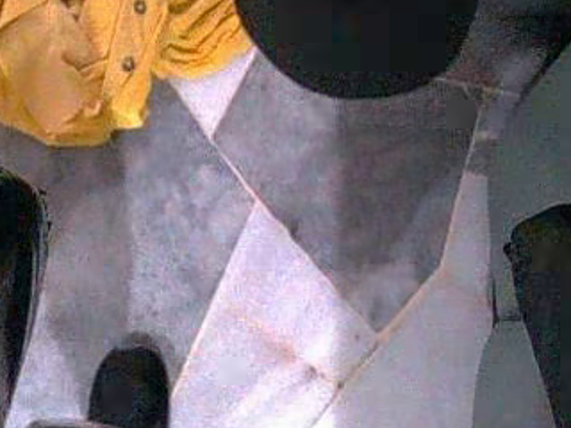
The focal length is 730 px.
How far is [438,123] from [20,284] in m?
0.633

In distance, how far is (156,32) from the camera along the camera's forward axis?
1.991 feet

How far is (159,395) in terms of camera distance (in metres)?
0.597

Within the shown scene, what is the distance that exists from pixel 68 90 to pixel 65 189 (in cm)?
9.2

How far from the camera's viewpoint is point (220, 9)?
0.655 meters

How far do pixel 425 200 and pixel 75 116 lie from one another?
32.3cm

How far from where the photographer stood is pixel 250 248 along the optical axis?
0.650m

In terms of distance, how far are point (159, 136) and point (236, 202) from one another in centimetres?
9.4

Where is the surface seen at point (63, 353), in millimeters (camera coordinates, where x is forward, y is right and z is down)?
(616, -194, 122)

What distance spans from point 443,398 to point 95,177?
0.368 meters

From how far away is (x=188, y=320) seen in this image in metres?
0.635

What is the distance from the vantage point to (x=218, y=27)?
0.653 metres

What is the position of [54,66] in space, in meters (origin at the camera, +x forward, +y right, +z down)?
(0.605, -0.199, -0.127)

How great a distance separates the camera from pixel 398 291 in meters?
0.662

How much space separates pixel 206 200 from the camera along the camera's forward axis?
2.140ft

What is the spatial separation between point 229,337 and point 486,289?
236 mm

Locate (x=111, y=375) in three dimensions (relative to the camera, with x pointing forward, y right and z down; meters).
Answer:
(0.592, -0.145, 0.134)

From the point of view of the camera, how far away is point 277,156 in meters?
0.666
